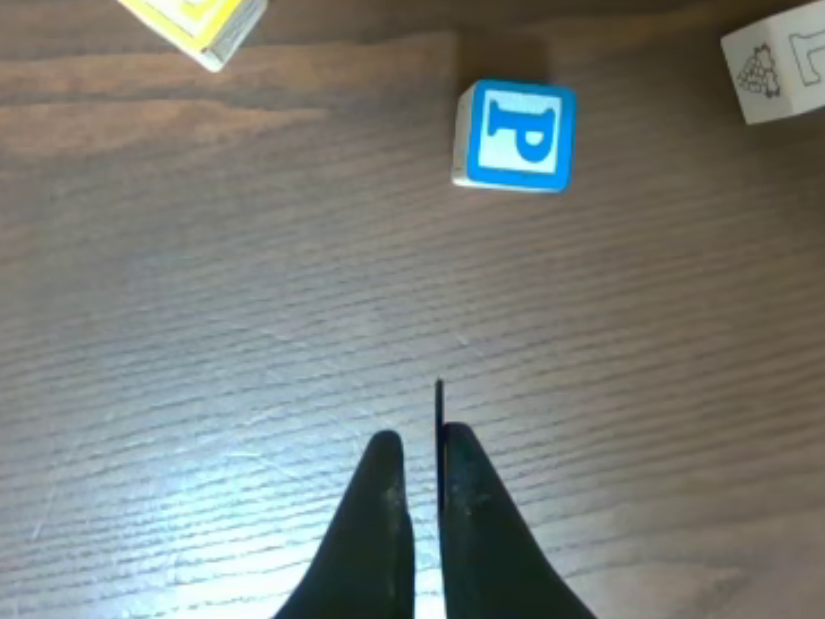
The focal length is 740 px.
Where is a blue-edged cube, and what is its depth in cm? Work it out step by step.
Location: (515, 116)
Opposite edges: (510, 190), (519, 84)
Apparent span = √((519 - 510)² + (190 - 84)²) = 106 px
Actual span ≈ 3.0 cm
Distance = focal length · actual span / apparent span = 740 · 3.0 / 106 = 20.9 cm
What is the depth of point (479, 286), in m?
0.240
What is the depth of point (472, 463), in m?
0.082
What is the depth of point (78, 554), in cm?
23.2
